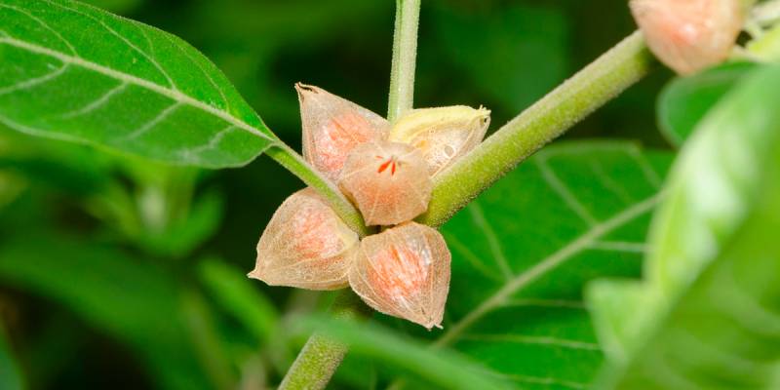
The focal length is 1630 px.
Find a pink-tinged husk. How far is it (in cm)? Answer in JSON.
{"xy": [305, 246], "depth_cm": 26.2}
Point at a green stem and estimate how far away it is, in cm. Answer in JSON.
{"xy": [538, 128], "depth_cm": 24.9}
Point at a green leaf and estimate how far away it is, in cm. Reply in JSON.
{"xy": [695, 98], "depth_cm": 22.6}
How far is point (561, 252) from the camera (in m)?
0.336
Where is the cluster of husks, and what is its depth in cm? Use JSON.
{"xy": [380, 201], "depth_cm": 25.6}
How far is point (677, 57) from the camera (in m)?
0.237
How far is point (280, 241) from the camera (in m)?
0.263
